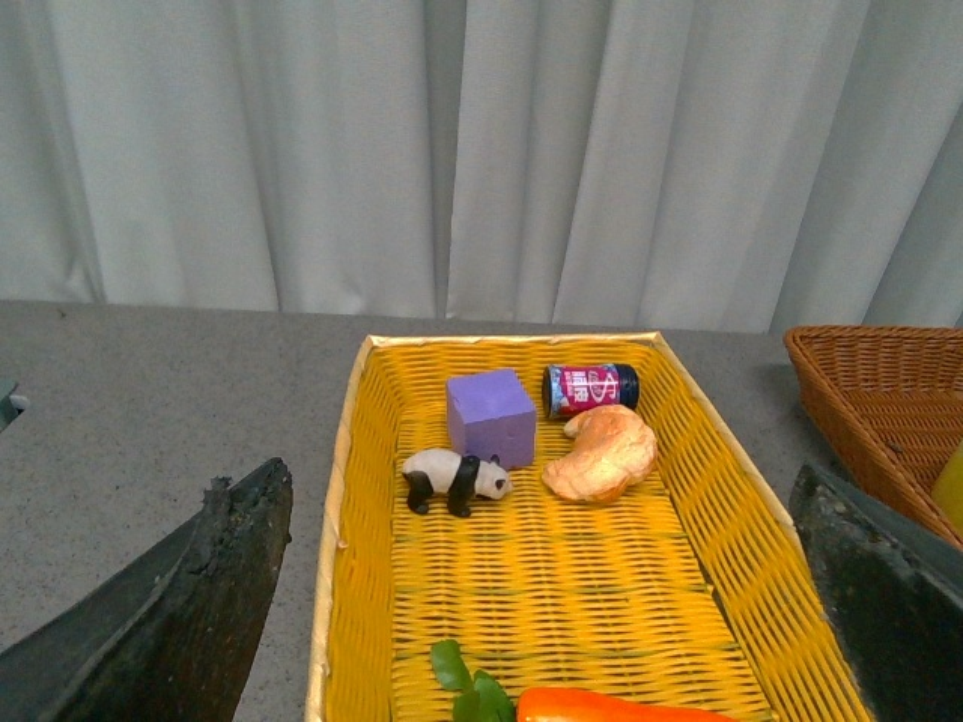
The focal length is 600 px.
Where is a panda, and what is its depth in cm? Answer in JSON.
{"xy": [432, 473], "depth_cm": 43.1}
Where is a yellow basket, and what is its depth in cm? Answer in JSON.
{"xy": [670, 594], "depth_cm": 39.8}
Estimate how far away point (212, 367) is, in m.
0.600
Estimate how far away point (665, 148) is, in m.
0.597
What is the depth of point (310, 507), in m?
0.453
